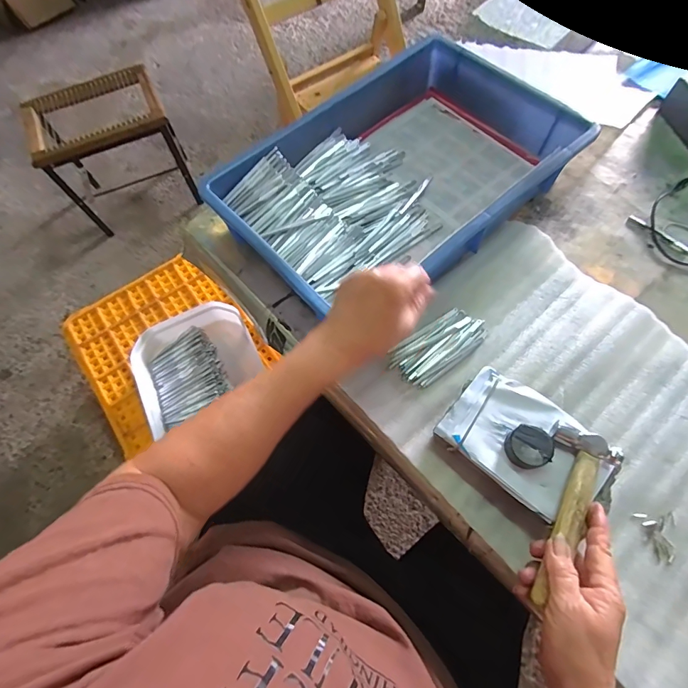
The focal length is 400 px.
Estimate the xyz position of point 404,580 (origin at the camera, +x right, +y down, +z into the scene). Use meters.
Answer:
(0.078, 0.307, 0.522)

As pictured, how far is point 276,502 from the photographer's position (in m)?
0.587

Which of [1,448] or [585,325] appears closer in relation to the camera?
[585,325]

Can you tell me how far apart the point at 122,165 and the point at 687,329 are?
1.698m

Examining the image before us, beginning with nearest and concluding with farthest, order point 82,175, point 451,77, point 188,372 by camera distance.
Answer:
point 451,77, point 188,372, point 82,175

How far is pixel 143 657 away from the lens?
186 millimetres

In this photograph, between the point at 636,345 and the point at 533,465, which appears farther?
the point at 636,345

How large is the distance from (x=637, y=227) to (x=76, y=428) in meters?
1.307

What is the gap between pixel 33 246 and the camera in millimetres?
1351

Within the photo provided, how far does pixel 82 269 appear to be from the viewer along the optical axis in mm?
1321

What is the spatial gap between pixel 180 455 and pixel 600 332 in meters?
0.465

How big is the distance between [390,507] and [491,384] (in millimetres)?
641

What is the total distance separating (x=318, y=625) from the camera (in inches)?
10.54

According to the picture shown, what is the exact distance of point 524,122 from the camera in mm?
584

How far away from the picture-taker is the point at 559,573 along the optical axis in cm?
31.8

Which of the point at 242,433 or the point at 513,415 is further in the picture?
the point at 513,415

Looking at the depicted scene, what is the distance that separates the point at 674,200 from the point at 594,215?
4.50 inches

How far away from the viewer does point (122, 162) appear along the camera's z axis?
146.5cm

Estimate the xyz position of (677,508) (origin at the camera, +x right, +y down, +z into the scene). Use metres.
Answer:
(0.337, 0.166, 0.405)

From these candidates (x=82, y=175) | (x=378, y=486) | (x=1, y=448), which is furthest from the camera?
(x=82, y=175)

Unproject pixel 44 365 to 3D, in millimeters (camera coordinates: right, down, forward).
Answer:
(-889, 64, 1192)

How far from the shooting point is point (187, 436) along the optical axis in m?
0.320

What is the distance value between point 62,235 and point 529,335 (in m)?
1.514
